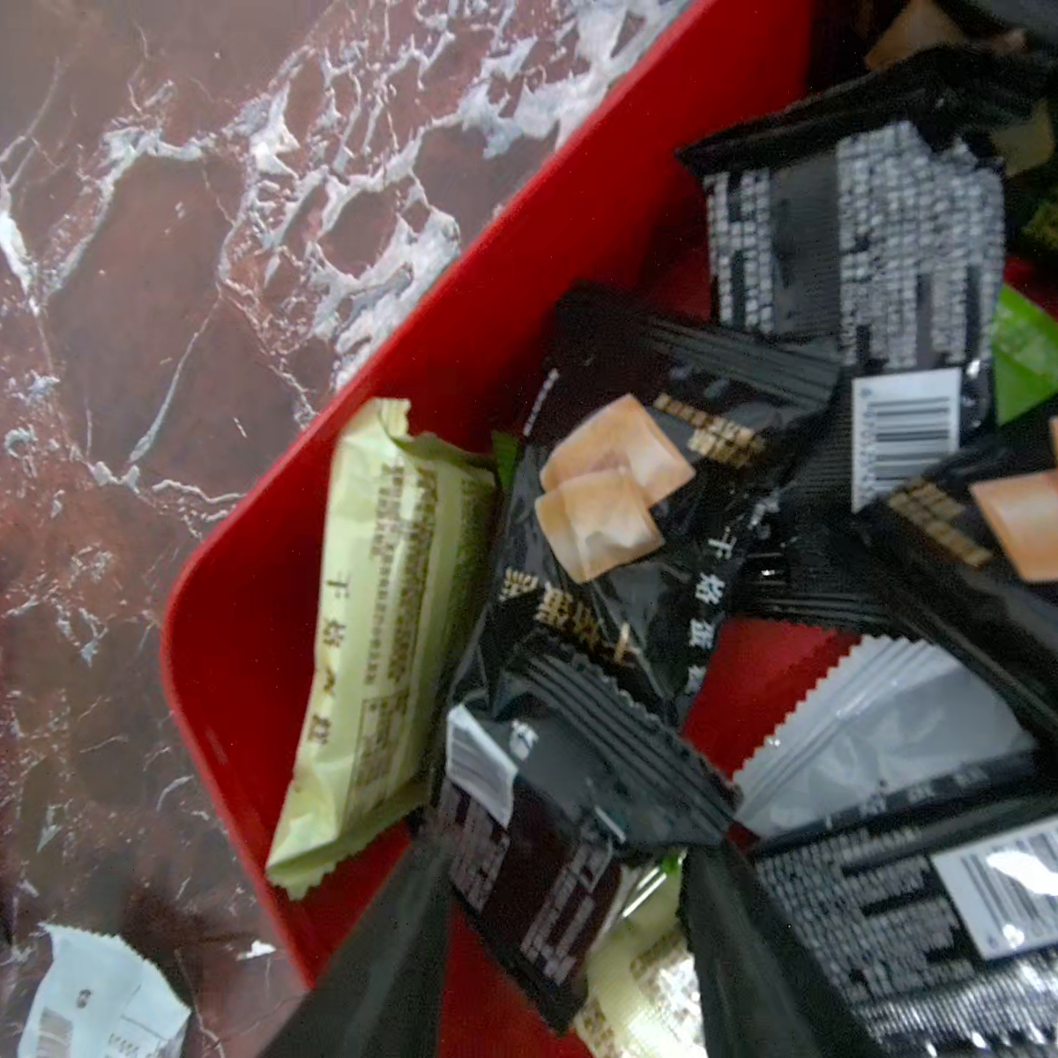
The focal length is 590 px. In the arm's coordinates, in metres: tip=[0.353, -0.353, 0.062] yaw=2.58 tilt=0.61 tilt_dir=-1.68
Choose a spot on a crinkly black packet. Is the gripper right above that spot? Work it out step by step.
Crinkly black packet: at (547, 806)
Where the gripper would land: (569, 857)
Gap right in the picture ~ -0.002 m
Gap up in the picture ~ 0.009 m
Picture right, in the arm's axes = (cos(yaw), sin(yaw)) = (cos(2.58), sin(2.58)) = (-0.846, 0.533)
Picture up, in the arm's axes = (-sin(yaw), cos(yaw)) = (-0.533, -0.846)
Move = gap right * picture right + gap up * picture up = -0.002 * (-0.846, 0.533) + 0.009 * (-0.533, -0.846) = (-0.003, -0.009) m
Target = tip + move = (0.353, -0.353) + (-0.003, -0.009) = (0.350, -0.362) m
Length of the move = sqrt((-0.003)**2 + (-0.009)**2) = 0.009 m
Lined up (within 0.02 m)? 0.009 < 0.02, so yes
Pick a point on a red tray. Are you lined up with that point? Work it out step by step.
Red tray: at (528, 257)
Where the gripper would land: (569, 857)
Gap right in the picture ~ -0.004 m
Gap up in the picture ~ 0.092 m
Picture right, in the arm's axes = (cos(yaw), sin(yaw)) = (cos(2.58), sin(2.58)) = (-0.846, 0.533)
Picture up, in the arm's axes = (-sin(yaw), cos(yaw)) = (-0.533, -0.846)
Move = gap right * picture right + gap up * picture up = -0.004 * (-0.846, 0.533) + 0.092 * (-0.533, -0.846) = (-0.046, -0.080) m
Target = tip + move = (0.353, -0.353) + (-0.046, -0.080) = (0.307, -0.433) m
Length of the move = sqrt((-0.046)**2 + (-0.080)**2) = 0.092 m
Lined up (within 0.02 m)? 0.092 >= 0.02, so no
